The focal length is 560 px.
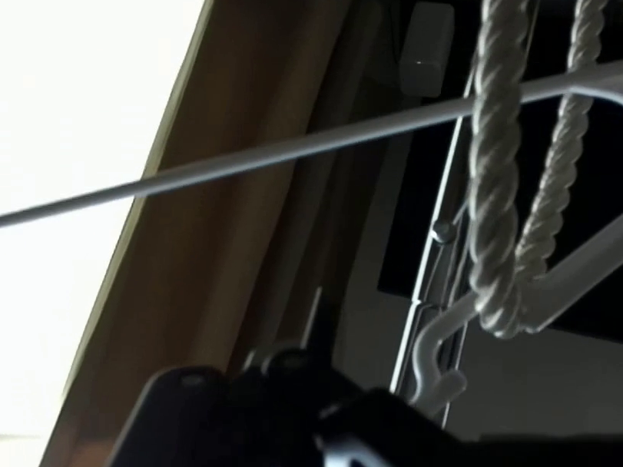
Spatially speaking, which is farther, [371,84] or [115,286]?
[371,84]

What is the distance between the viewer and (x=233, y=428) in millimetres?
113

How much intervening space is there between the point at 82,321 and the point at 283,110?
0.481 m

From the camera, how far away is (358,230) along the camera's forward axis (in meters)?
1.341

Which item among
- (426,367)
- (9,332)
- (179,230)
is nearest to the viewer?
(426,367)

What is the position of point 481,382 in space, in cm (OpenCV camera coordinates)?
(44.4, 39.0, 142.6)

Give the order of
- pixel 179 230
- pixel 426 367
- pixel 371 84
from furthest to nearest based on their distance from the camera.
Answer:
pixel 371 84 → pixel 179 230 → pixel 426 367

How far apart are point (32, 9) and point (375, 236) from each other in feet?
2.730

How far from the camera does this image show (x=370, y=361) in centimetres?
133.6

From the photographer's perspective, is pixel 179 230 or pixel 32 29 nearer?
pixel 32 29

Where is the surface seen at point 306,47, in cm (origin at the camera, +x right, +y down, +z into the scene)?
(-0.6, -35.0, 107.4)

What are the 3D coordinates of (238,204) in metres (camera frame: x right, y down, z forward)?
(-0.124, -0.050, 1.002)

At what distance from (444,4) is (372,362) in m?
0.887

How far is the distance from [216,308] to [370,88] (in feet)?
2.099

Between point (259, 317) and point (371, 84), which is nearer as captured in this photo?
point (259, 317)

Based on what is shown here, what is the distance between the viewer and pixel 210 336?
0.946 metres

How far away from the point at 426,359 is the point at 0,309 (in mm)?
746

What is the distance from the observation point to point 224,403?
0.111 meters

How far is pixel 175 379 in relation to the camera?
11.0 centimetres

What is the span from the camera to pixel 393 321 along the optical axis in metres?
1.341

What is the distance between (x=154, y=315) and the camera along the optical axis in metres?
0.920

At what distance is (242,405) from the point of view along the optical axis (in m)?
0.113

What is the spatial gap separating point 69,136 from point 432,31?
0.872 meters
